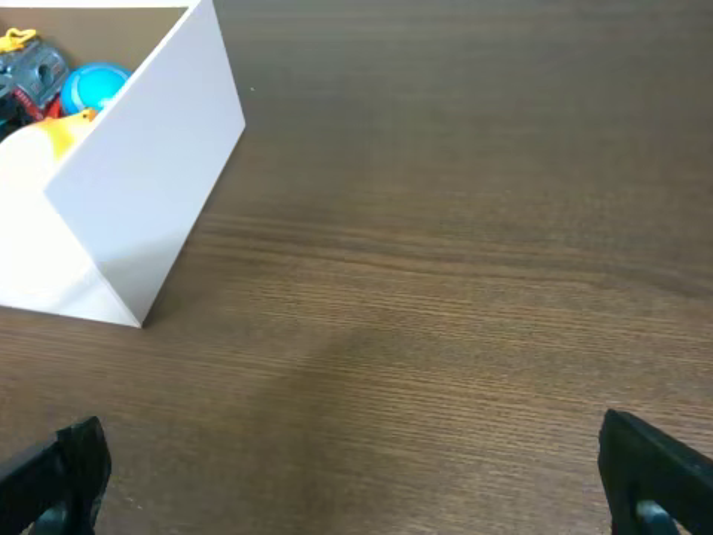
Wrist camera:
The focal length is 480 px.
Input: What's the depth of the box at <94, 223> in this frame?
A: 14.5in
B: 8.6in
C: 24.5in
Output: B: 8.6in
Input: How far is the spot at <354, 110> from where the picture was taken?
A: 15.2in
B: 55.4in
C: 29.0in
Output: A: 15.2in
Input: the depth at the spot at <201, 440>?
A: 18.8in
B: 8.9in
C: 39.7in
D: 83.9in
Output: B: 8.9in
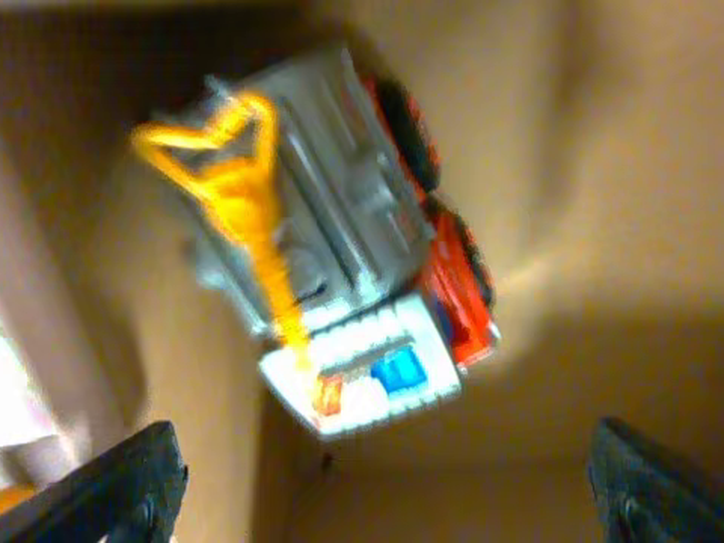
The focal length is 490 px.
Input: What's the depth of the spot at <629, 261> in this frame?
A: 2.9in
B: 6.4in
C: 4.3in
Output: B: 6.4in
Input: How far is the spot at <563, 521> from where the picture was taken?
A: 2.2in
B: 7.0in
C: 1.2in
D: 3.9in
Output: B: 7.0in
Input: the depth at the spot at <276, 82>?
A: 0.8in
B: 1.7in
C: 7.3in
D: 3.5in
Output: D: 3.5in
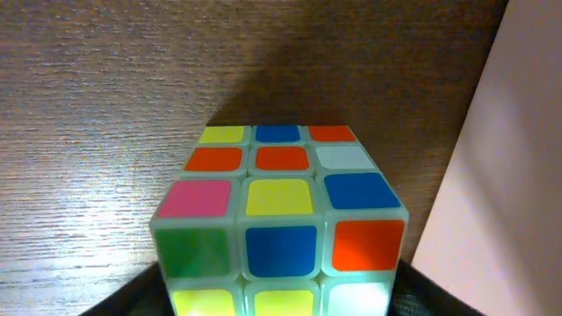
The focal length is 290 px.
Input: What's the depth of the box wall at <518, 175> in this frame?
A: 1.7in
B: 3.3in
Output: B: 3.3in
Input: How far is the cube at <281, 197> from where the picture was taken?
A: 1.5in
B: 2.5in
Output: B: 2.5in
Input: the depth at the spot at <399, 177>?
A: 4.8in
B: 1.8in
C: 2.9in
Output: A: 4.8in
